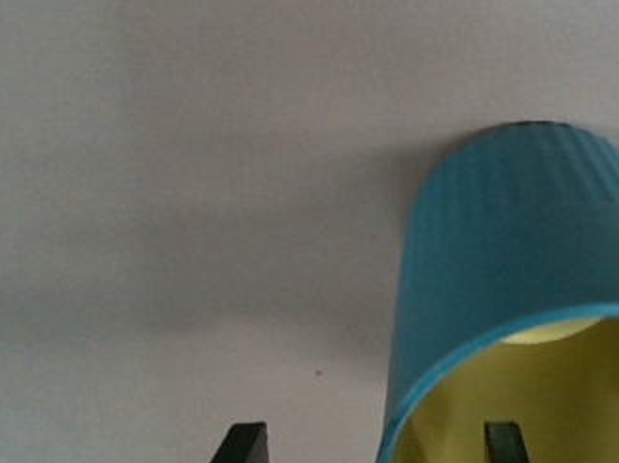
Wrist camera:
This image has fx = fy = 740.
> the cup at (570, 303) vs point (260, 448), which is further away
point (260, 448)
